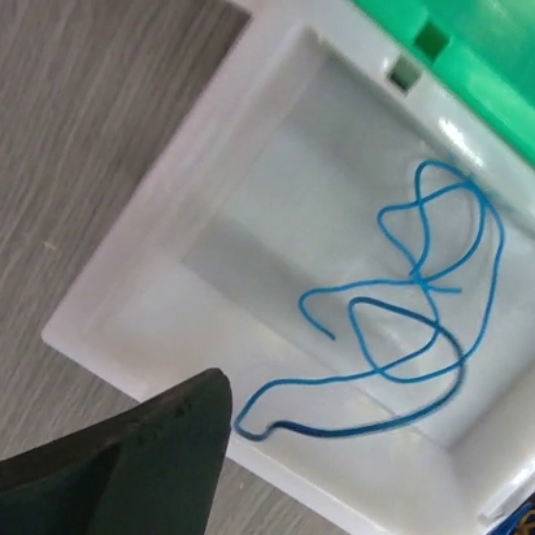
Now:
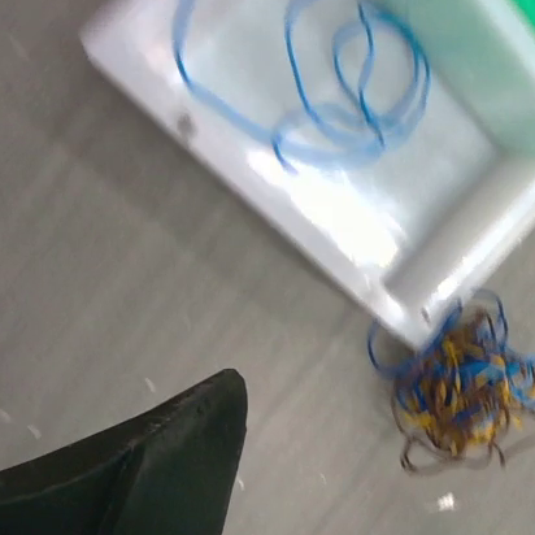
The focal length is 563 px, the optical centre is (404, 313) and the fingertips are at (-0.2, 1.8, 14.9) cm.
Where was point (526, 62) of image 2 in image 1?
out of view
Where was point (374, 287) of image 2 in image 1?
out of view
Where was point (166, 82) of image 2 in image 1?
[113, 343]
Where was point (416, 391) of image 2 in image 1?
out of view
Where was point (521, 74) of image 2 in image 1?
out of view
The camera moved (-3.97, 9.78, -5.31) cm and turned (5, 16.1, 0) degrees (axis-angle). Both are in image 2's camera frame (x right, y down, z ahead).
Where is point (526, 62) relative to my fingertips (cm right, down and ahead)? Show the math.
In image 1: out of view, so can't triangulate
Depth by eye ≈ 21.5 cm
Right of the camera = (x − centre x) × depth / focal length = (526 − 404) × 21.5 / 563 = 4.7 cm
Down from the camera = (y − centre y) × depth / focal length = (62 − 313) × 21.5 / 563 = -9.6 cm
Offset = (right, down, depth) − fingertips = (4.7, -9.6, 21.5) − (-0.2, 1.8, 14.9) = (4.9, -11.4, 6.6) cm
Between the fingers? no
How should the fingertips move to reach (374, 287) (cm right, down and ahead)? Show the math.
In image 1: out of view, so can't triangulate
Depth by eye ≈ 21.7 cm
Right of the camera = (x − centre x) × depth / focal length = (374 − 404) × 21.7 / 563 = -1.2 cm
Down from the camera = (y − centre y) × depth / focal length = (287 − 313) × 21.7 / 563 = -1.0 cm
Offset = (right, down, depth) − fingertips = (-1.2, -1.0, 21.7) − (-0.2, 1.8, 14.9) = (-1.0, -2.8, 6.8) cm
Between the fingers? no
